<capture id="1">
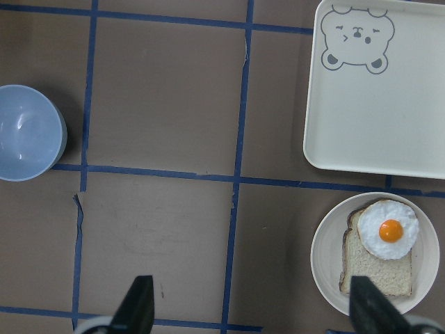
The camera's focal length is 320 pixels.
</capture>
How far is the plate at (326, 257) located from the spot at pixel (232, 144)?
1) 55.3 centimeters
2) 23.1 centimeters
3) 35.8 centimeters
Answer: 2
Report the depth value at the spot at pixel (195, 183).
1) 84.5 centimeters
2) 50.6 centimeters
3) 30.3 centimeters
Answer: 2
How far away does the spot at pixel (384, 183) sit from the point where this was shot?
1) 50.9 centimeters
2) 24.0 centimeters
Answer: 1
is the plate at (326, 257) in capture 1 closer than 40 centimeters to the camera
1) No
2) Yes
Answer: 1
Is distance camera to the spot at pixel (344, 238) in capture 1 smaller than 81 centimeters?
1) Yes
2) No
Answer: 1
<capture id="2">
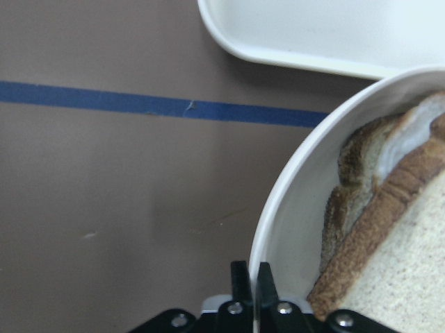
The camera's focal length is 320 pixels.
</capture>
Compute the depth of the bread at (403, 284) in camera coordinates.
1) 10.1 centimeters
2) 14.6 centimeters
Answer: 2
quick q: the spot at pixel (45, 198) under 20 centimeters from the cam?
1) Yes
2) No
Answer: 1
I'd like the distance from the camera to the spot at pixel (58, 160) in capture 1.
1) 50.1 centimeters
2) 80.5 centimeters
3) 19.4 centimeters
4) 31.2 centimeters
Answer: 1
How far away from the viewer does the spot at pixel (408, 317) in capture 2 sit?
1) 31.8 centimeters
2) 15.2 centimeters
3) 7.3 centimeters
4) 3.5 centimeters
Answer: 2
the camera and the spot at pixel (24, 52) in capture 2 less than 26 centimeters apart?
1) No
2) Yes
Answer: 2
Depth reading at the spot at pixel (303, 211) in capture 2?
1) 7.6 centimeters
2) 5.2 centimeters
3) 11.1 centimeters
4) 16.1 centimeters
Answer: 4
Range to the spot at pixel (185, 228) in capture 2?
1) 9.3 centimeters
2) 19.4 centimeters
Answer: 2
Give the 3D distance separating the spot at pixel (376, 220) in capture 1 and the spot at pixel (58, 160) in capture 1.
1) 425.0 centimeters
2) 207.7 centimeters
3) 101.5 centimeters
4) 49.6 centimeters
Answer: 4
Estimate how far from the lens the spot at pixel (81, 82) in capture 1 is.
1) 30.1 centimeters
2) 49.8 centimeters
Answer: 2
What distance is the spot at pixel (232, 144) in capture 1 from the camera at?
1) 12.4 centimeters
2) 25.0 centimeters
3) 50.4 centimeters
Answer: 3
